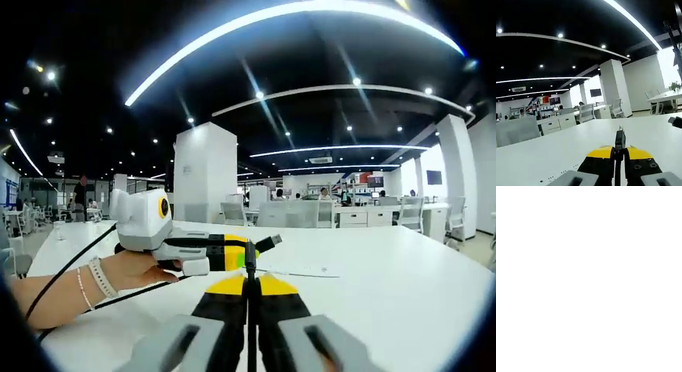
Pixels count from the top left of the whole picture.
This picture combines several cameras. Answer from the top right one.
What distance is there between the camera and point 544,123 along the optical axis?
1.967m

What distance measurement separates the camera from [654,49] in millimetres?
3823

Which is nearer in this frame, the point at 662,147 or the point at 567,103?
the point at 662,147

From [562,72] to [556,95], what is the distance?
59.81 inches

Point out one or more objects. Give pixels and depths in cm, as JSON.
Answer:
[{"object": "broad white desk", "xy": [538, 163], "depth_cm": 29.8}]

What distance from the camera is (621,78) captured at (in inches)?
173.41

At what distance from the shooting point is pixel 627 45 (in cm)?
378.2

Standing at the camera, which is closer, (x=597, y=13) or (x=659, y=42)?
(x=597, y=13)

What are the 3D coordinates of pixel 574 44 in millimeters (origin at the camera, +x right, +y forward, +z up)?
(-573, 3381, 1640)

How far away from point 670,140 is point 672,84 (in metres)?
2.765

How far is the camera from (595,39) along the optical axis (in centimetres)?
323.7

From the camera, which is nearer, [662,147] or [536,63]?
[662,147]

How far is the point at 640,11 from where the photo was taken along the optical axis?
1897 mm

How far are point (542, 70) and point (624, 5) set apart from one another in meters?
4.240

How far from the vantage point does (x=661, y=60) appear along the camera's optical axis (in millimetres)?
3773

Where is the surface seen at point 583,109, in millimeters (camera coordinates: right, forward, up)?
(-134, 2558, -390)

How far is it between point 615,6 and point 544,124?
2.580 metres

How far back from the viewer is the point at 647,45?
3.467 metres
